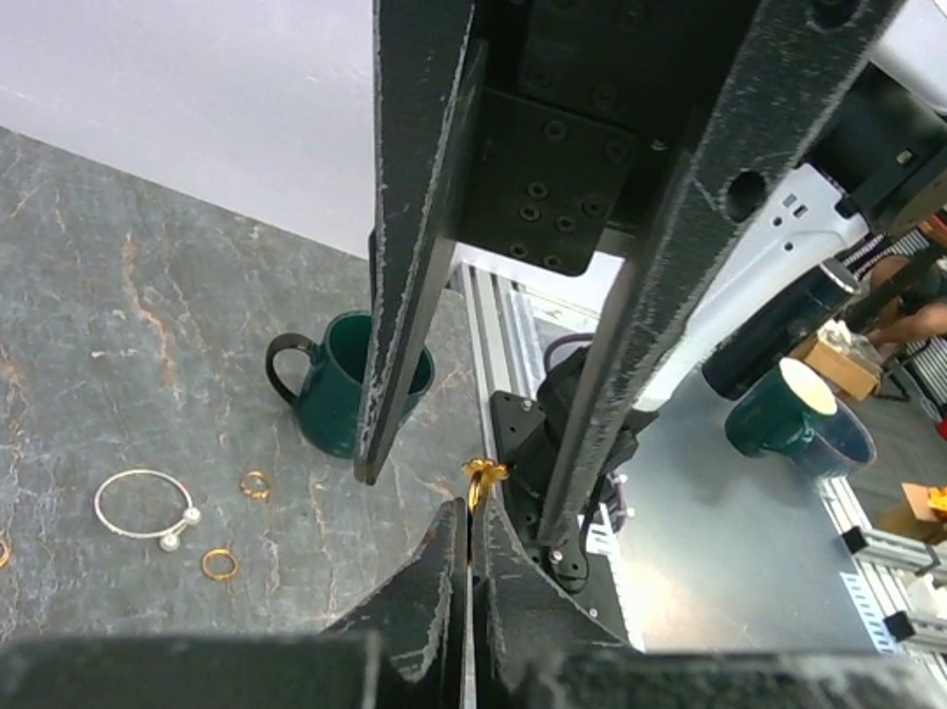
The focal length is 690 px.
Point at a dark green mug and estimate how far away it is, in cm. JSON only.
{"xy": [776, 419], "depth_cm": 80.2}
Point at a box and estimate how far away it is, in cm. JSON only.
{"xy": [846, 380], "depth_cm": 306.0}
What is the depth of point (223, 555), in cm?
44.8
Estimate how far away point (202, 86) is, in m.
0.628
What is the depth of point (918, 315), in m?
3.182
